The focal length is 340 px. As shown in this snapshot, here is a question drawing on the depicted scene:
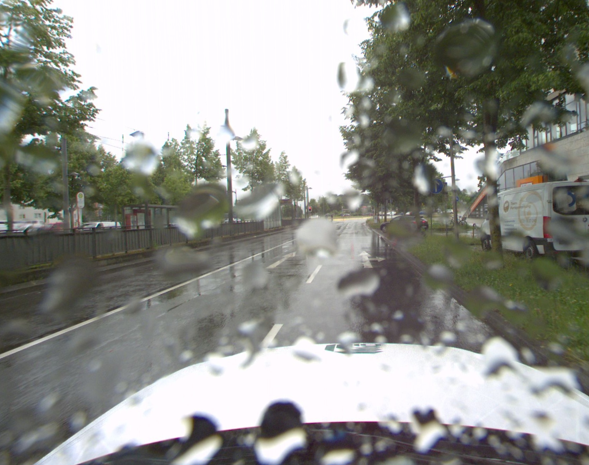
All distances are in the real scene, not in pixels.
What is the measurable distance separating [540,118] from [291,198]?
43028mm

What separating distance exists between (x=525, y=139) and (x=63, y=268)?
13264 millimetres

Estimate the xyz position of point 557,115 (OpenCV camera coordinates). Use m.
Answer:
(5.39, -2.38, 6.17)

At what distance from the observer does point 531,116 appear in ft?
21.3

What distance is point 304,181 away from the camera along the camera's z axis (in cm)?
4782

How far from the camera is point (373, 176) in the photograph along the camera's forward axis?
36.7 m

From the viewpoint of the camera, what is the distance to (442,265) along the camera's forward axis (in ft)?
27.3

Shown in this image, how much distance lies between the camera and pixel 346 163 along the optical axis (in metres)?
35.6

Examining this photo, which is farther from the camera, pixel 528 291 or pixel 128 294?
pixel 128 294

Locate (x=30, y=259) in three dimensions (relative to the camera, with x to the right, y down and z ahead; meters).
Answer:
(-6.23, 0.60, 9.47)

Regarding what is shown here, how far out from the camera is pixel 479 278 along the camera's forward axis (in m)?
6.48

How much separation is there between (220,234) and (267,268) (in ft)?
35.3

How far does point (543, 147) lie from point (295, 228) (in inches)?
1071

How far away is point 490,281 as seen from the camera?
19.6 ft

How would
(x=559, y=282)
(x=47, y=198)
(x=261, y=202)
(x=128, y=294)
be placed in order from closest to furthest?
(x=559, y=282) < (x=128, y=294) < (x=261, y=202) < (x=47, y=198)

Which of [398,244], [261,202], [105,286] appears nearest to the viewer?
[105,286]

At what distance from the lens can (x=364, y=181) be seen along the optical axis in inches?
1527

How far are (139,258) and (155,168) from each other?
5208 cm

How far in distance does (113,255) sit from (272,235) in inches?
722

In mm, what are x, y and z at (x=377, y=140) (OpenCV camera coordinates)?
(4333, -4736, 17120)

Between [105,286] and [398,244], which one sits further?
[398,244]

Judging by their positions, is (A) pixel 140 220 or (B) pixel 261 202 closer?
(B) pixel 261 202

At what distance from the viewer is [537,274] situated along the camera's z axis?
5.99 metres
